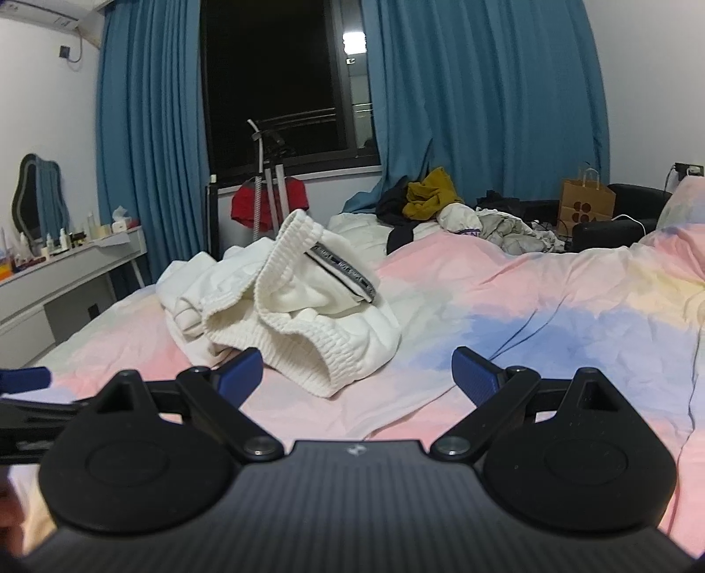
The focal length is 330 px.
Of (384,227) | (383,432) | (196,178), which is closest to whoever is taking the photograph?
(383,432)

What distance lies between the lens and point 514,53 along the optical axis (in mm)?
1418

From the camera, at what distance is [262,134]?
134.8 cm

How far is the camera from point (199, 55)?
1.478 m

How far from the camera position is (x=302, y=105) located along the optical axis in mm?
1748

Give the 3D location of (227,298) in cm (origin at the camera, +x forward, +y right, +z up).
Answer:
(40.8, -17.6, -2.9)

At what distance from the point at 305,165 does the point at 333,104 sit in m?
0.418

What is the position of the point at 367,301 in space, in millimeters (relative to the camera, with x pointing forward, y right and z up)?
(492, 11, -37)

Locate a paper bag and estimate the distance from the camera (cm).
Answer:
(586, 207), 139.4 cm

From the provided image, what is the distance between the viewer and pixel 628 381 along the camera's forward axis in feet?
0.962

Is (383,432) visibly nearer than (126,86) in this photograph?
Yes

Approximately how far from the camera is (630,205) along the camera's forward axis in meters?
1.221

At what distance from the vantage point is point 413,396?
34.1 cm

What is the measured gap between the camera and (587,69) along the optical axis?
1.386 meters

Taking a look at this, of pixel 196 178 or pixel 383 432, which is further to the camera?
pixel 196 178

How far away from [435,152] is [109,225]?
1977 mm

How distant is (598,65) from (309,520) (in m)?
2.419

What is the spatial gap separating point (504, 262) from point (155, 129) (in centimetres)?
202.3
